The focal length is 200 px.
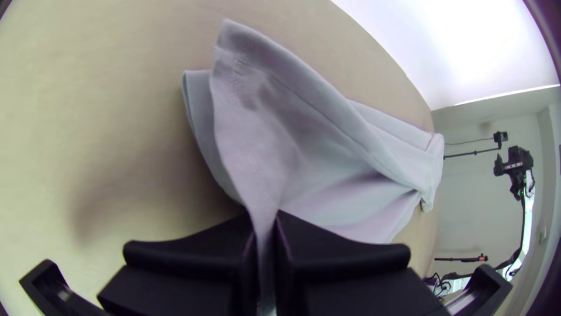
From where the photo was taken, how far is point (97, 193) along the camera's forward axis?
0.219ft

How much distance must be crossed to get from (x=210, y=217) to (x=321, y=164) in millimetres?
90

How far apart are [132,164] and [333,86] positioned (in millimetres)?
173

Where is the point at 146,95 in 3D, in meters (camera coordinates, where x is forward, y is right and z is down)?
(0.084, -0.061, -0.033)

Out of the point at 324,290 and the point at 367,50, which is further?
the point at 367,50

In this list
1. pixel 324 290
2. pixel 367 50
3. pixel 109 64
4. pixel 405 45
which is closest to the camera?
pixel 324 290

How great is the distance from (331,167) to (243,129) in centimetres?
8.2

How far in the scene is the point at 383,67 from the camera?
0.284 metres

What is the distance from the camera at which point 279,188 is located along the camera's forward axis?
117 millimetres

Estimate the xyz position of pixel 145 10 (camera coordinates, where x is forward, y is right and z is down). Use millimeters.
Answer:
(81, -75, -92)

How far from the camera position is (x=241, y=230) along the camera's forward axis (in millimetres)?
72

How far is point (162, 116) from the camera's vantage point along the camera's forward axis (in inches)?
3.51

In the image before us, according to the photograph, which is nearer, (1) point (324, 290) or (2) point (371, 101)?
(1) point (324, 290)

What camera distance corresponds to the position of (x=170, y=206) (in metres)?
0.088

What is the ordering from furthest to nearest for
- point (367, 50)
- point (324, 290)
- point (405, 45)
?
point (405, 45) → point (367, 50) → point (324, 290)

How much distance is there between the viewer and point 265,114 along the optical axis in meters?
0.118

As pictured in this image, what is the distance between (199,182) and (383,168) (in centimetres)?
18.8

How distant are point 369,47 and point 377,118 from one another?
13.9 cm

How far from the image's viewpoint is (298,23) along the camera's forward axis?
159mm

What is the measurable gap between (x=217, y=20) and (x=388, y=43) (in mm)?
410

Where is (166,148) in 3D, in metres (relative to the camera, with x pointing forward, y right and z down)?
(0.090, -0.049, -0.006)

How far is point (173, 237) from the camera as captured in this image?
0.283 feet
